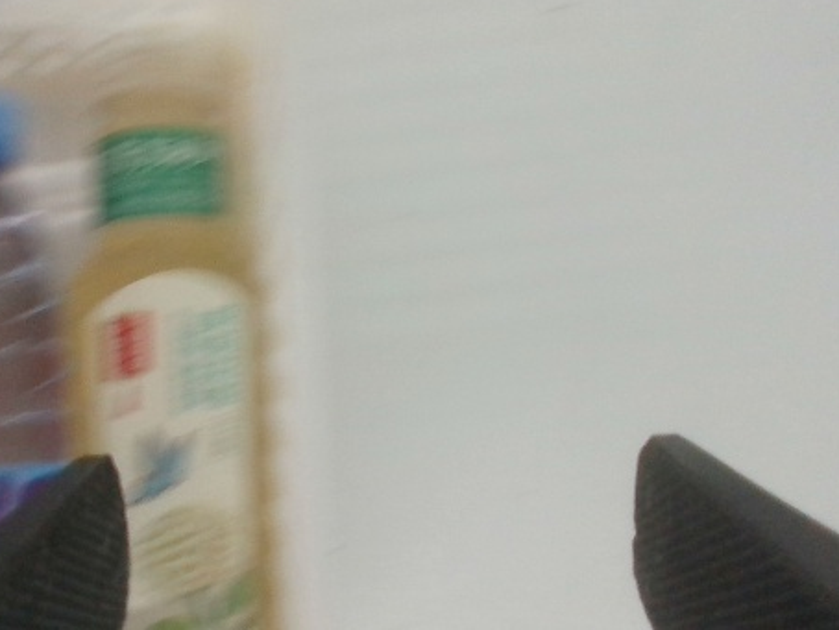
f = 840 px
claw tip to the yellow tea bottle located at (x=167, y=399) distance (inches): 5.7
